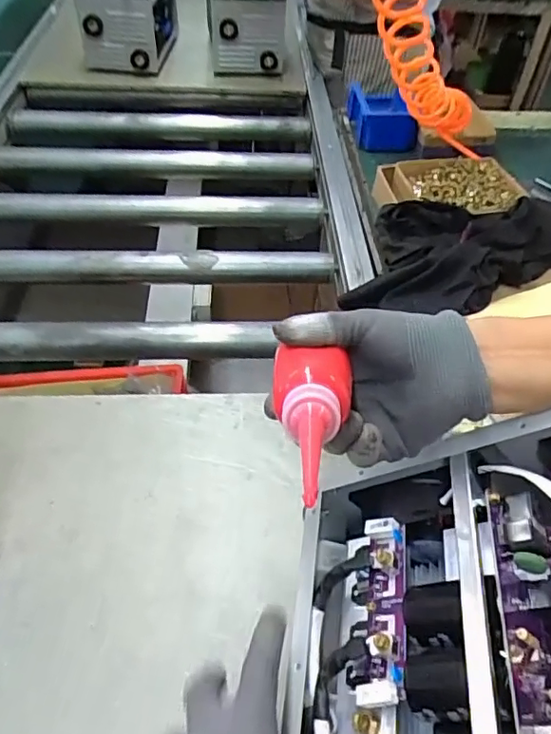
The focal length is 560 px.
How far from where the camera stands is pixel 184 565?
0.506 m

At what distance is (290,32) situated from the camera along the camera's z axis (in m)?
1.508

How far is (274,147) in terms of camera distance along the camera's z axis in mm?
1163

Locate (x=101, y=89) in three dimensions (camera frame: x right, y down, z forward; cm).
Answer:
(-37.8, -60.2, 120.5)

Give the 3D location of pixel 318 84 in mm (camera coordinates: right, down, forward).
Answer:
(95, -620, 1213)

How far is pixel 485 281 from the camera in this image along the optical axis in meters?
0.693

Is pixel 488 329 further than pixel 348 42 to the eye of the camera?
No

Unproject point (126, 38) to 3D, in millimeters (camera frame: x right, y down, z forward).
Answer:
(-308, -682, 1148)

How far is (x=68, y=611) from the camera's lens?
0.472 m

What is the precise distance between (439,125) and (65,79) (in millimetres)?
788

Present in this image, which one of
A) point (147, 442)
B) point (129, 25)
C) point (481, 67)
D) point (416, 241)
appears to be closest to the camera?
point (147, 442)

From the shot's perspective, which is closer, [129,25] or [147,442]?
[147,442]

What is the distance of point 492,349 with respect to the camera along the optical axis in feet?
1.083

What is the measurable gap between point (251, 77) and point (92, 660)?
3.814 feet

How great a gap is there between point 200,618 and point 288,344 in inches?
10.75

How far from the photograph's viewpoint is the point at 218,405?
24.49 inches

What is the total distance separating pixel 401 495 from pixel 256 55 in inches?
43.94

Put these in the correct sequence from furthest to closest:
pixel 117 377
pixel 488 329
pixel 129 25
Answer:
pixel 129 25 → pixel 117 377 → pixel 488 329

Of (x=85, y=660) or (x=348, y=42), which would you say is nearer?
(x=85, y=660)

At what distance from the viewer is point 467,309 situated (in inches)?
27.51

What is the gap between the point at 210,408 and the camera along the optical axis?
0.620 meters

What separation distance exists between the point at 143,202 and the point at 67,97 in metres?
0.507

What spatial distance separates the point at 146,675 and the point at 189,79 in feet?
3.728
